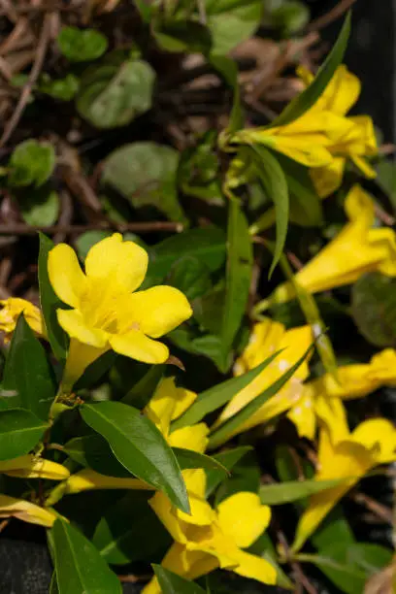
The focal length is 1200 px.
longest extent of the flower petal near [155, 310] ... 0.6 inches.
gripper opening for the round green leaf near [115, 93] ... 0.7 inches.
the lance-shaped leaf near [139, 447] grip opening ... 0.4 inches.
